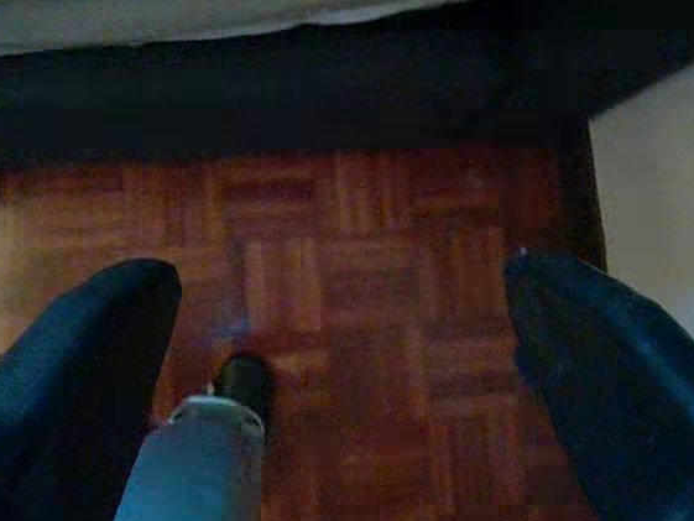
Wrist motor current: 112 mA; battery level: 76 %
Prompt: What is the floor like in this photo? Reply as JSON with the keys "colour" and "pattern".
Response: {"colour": "reddish brown", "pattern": "parquet-style blocks of strips in alternating directions"}

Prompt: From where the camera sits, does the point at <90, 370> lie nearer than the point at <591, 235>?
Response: yes

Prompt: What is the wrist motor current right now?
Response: The wrist motor current is 112 mA.

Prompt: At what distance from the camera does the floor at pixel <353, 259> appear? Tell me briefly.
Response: 69.7 cm.

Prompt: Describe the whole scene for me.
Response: The camera looks down at a dim, reddish-brown patterned floor, with two dark gripper fingers coming in from the left and right. A pale grey cylindrical object with a black tip sticks up from the bottom edge, left of the middle. A wide dark band runs across the top, with pale surfaces above it and at the right edge.

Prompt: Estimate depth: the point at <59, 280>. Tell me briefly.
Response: About 66.8 cm from the camera.

